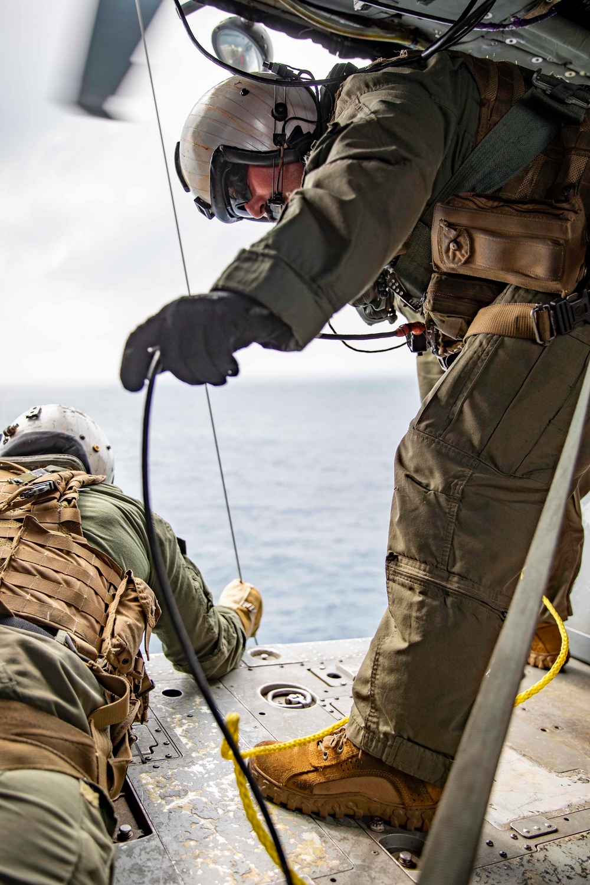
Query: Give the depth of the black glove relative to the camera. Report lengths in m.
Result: about 1.24 m
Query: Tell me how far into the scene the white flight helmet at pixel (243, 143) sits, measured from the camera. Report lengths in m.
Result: about 1.78 m
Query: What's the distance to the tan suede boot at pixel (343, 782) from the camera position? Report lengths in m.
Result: about 1.52 m
